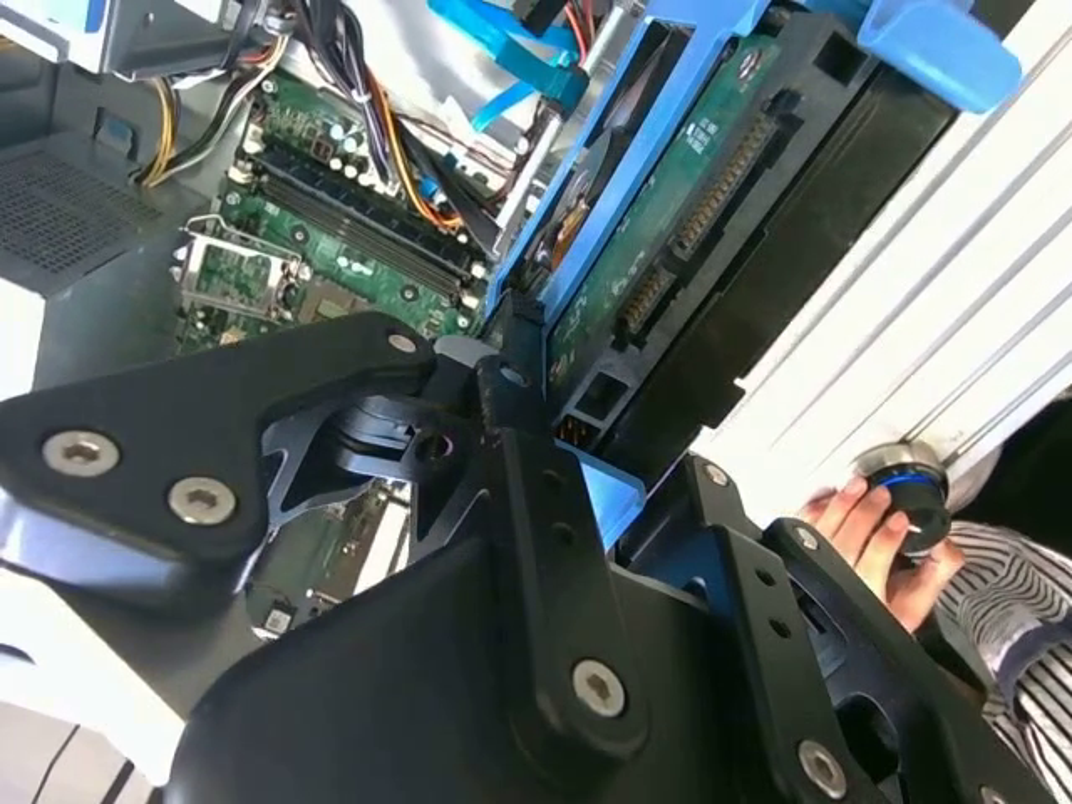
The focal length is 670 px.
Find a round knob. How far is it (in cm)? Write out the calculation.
Location: (905, 481)
Endpoints: (885, 445), (941, 540)
Size in pixels = sqrt((941 - 885)**2 + (540 - 445)**2) = 110 px
Physical size ~ 7.4 cm
Depth = focal length * physical size / size in pixels = 670 * 7.4 / 110 = 45.1 cm
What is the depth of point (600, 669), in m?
0.07
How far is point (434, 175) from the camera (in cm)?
33.2
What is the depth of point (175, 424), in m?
0.08
